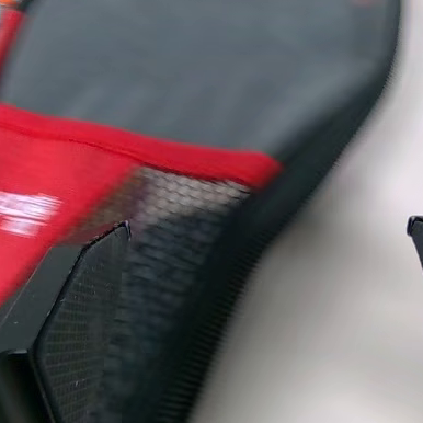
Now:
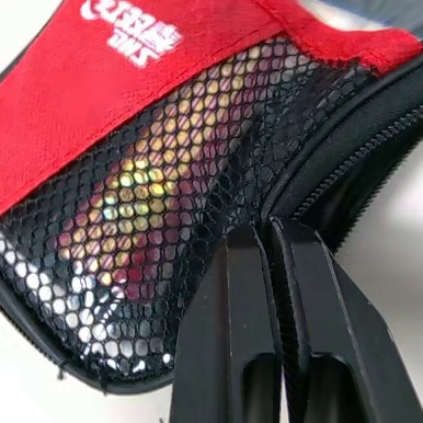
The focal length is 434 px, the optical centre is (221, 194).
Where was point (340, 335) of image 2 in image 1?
on the gripper
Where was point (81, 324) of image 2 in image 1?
out of view
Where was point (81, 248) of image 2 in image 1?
out of view
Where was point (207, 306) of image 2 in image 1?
on the gripper
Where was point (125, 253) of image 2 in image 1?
out of view
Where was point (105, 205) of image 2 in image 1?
out of view
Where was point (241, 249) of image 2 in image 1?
on the gripper
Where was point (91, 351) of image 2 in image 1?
out of view
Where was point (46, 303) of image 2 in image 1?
out of view
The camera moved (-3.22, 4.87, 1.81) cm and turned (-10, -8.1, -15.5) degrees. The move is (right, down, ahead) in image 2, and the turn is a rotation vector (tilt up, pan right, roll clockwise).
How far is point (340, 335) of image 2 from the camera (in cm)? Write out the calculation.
Match in image 1: it moves with the camera, so can't triangulate
Estimated depth ~ 6.2 cm
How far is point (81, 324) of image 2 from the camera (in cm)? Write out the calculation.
Match in image 1: out of view, so can't triangulate
Estimated depth ~ 11.0 cm
